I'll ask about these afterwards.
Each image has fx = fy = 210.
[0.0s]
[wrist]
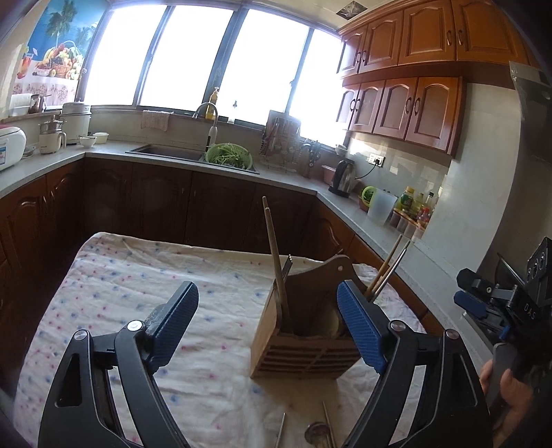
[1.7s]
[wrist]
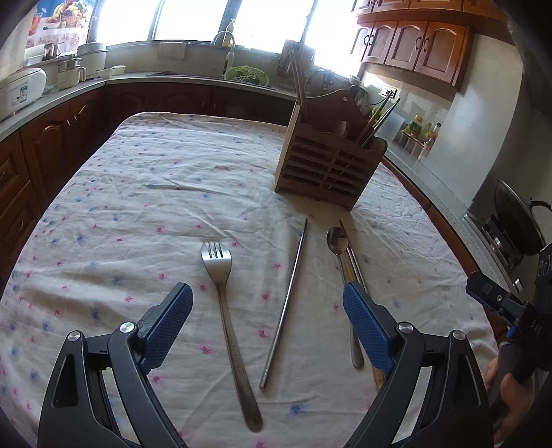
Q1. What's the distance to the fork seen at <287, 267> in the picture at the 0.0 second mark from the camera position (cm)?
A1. It's 22.1 centimeters away.

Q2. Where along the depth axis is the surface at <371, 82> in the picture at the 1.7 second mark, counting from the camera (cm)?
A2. The camera is 143.1 centimeters from the surface at <371, 82> in the picture at the 1.7 second mark.

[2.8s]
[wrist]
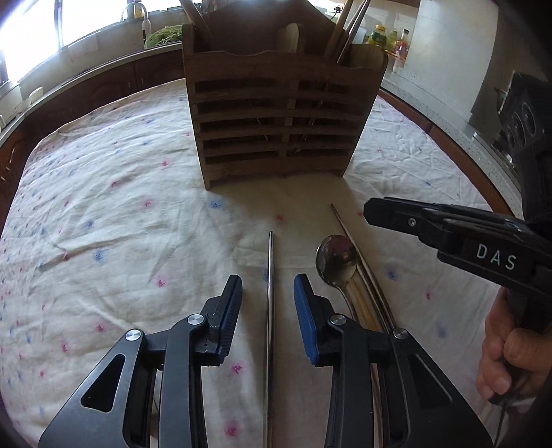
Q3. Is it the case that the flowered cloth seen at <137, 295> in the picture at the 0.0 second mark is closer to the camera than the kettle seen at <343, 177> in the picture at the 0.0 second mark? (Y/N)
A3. Y

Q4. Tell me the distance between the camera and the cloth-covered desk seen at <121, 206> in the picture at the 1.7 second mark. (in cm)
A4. Around 21.8 centimeters.

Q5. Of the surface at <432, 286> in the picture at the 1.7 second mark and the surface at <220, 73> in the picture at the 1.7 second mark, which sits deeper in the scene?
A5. It would be the surface at <220, 73> in the picture at the 1.7 second mark.

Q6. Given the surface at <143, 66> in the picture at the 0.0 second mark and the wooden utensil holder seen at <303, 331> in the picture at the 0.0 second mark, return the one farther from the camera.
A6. I'd go with the surface at <143, 66> in the picture at the 0.0 second mark.

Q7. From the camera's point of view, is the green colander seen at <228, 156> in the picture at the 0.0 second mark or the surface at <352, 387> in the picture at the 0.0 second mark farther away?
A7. The green colander seen at <228, 156> in the picture at the 0.0 second mark, it's more distant.

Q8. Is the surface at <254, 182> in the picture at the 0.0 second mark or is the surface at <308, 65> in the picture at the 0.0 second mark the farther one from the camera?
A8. The surface at <308, 65> in the picture at the 0.0 second mark is the more distant one.

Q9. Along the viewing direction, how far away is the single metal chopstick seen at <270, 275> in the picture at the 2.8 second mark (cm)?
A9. The camera is 13.8 centimeters from the single metal chopstick seen at <270, 275> in the picture at the 2.8 second mark.

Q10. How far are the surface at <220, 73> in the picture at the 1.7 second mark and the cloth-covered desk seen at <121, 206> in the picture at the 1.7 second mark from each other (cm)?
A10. About 158.2 centimeters, straight-line.

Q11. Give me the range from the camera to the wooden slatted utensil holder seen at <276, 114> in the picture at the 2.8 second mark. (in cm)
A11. About 13.7 centimeters from the camera.

